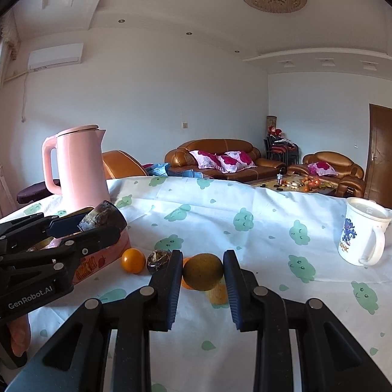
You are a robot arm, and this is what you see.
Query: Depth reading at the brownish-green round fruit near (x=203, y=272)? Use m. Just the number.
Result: 0.108
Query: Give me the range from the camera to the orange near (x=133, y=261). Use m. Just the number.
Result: 0.228
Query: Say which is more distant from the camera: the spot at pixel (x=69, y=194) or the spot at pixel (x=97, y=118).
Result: spot at pixel (x=97, y=118)
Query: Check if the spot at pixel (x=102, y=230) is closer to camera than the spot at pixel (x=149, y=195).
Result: Yes
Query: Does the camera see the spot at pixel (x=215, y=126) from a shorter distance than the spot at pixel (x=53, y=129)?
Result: No
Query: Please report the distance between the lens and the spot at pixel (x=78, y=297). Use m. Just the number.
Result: 0.178
